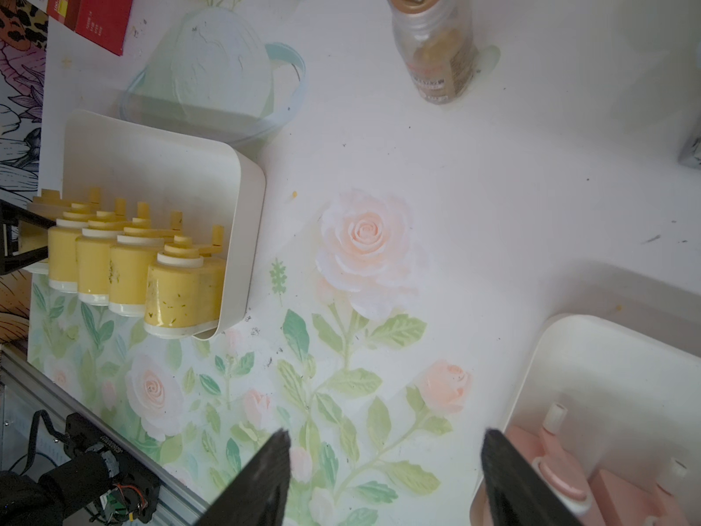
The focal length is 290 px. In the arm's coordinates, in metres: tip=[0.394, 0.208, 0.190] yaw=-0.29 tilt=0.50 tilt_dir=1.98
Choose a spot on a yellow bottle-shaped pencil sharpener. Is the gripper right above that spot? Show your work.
Yellow bottle-shaped pencil sharpener: at (185, 272)
Where the gripper would land: (454, 318)
Offset right in the picture ≈ -0.228 m
Offset up in the picture ≈ 0.035 m
Picture right, in the arm's axes = (cos(yaw), sin(yaw)) = (cos(-0.29), sin(-0.29)) = (0.958, -0.286)
Picture up, in the arm's axes = (-sin(yaw), cos(yaw)) = (0.286, 0.958)
Move = offset right × picture right + offset up × picture up = -0.228 × (0.958, -0.286) + 0.035 × (0.286, 0.958) = (-0.208, 0.099) m
Target = tip + move = (0.394, 0.208) + (-0.208, 0.099) = (0.186, 0.307) m
Distance to move = √((-0.208)² + 0.099²) = 0.230 m
Lined up (within 0.02 m)? 0.230 ≥ 0.02, so no
